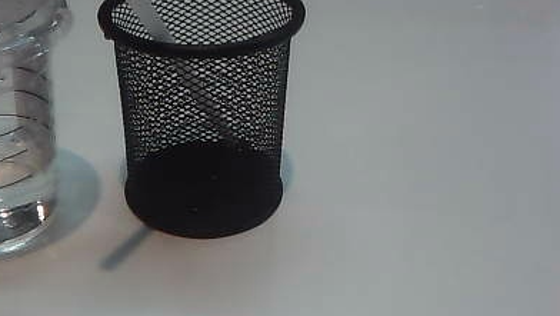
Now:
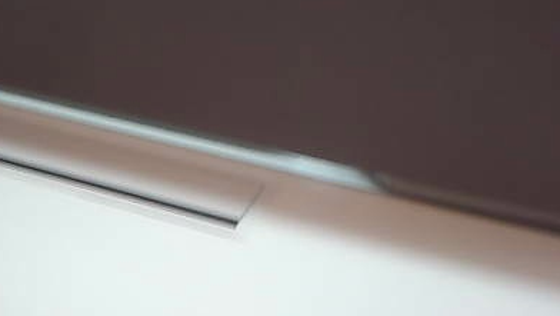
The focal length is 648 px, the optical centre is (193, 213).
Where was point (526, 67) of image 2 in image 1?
out of view
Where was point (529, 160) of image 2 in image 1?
out of view
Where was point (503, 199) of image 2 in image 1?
out of view
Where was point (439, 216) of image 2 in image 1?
out of view
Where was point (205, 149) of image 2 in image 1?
out of view
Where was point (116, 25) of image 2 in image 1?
out of view
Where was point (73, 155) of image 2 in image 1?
out of view
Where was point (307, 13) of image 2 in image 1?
out of view
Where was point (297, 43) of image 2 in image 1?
out of view
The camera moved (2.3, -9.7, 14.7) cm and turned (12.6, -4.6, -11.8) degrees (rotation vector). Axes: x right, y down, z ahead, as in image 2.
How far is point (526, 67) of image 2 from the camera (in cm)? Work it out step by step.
Same point in image 1: out of view, so can't triangulate
Estimated depth ~ 51.8 cm
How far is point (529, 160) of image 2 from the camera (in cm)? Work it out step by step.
Same point in image 1: out of view, so can't triangulate
Estimated depth ~ 55.0 cm
